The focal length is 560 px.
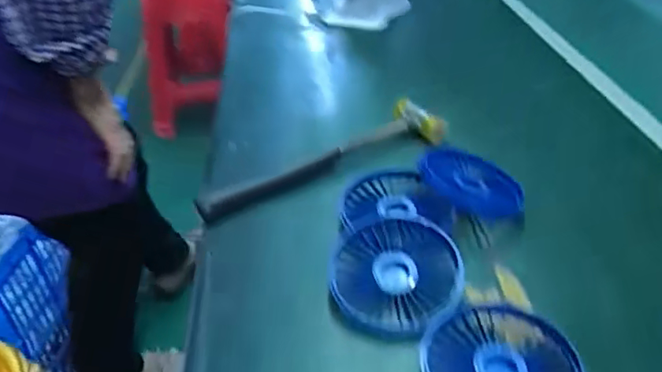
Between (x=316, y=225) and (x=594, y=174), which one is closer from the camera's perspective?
(x=316, y=225)

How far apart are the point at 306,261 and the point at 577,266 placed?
0.250 metres

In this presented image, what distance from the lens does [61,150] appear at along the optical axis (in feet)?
2.266

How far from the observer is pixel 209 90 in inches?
71.02

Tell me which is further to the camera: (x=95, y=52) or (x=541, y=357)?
(x=95, y=52)

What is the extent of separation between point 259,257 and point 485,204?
7.06 inches

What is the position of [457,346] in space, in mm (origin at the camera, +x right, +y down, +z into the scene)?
(76, 96, 333)

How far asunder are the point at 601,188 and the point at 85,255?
43.70 inches

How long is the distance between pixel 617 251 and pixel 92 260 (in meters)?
1.112

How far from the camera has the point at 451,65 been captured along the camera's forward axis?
0.946 m

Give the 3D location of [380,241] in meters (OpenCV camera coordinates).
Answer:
(0.035, 0.040, 0.397)

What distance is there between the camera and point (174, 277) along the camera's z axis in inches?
50.58

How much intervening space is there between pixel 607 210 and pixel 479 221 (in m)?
0.130

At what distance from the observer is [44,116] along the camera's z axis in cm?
62.8

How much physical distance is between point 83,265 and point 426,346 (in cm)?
111.9

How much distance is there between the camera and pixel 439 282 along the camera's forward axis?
0.370 metres

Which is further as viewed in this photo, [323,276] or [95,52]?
[95,52]

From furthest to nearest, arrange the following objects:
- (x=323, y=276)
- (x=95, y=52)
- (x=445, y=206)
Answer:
1. (x=95, y=52)
2. (x=445, y=206)
3. (x=323, y=276)

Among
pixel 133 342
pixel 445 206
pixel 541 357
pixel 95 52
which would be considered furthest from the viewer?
pixel 133 342

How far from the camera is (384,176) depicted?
0.463 m

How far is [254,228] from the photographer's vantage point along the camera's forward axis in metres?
0.437

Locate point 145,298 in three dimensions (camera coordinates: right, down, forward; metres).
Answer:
(-0.432, 0.261, 1.293)

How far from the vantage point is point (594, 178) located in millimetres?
483
